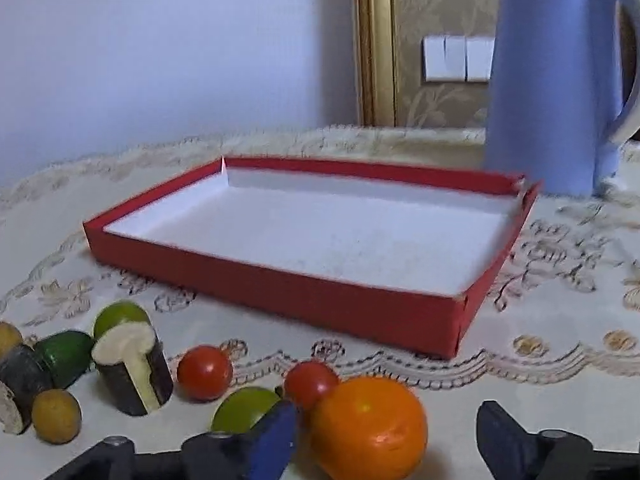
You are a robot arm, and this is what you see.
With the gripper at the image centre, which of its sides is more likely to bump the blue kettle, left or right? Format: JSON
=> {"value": "right"}
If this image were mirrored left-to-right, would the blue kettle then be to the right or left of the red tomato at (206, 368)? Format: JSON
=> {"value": "left"}
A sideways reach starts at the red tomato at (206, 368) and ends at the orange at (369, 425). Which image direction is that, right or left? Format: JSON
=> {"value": "right"}
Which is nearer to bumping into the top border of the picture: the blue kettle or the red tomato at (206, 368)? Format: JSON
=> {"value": "the blue kettle"}
